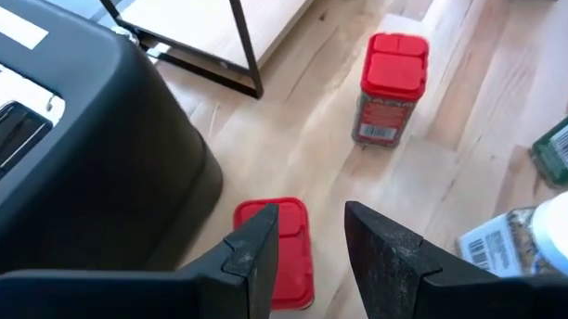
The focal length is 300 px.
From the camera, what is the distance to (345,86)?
1.117 ft

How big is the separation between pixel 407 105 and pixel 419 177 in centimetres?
8.2

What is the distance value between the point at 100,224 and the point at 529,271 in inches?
9.26

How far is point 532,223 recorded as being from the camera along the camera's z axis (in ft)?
0.523

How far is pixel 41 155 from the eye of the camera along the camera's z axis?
0.129 m

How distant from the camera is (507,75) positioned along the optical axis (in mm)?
326

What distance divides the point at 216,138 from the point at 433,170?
0.221 metres

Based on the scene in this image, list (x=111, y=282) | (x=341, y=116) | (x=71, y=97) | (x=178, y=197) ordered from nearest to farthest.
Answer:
(x=111, y=282) → (x=71, y=97) → (x=178, y=197) → (x=341, y=116)

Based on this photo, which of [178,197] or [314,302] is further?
[314,302]

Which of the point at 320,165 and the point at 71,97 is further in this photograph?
the point at 320,165

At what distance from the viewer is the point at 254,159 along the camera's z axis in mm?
308

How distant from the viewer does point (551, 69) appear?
323mm

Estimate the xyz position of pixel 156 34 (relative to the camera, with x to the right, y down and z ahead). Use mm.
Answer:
(-146, -143, 344)

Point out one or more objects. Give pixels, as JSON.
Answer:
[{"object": "red-topped tin", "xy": [281, 250]}]

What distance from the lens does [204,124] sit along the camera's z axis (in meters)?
0.336

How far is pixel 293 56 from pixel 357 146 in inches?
5.75

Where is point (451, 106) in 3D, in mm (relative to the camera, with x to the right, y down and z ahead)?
(175, -56, 315)

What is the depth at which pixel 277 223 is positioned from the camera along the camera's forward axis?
0.092 metres
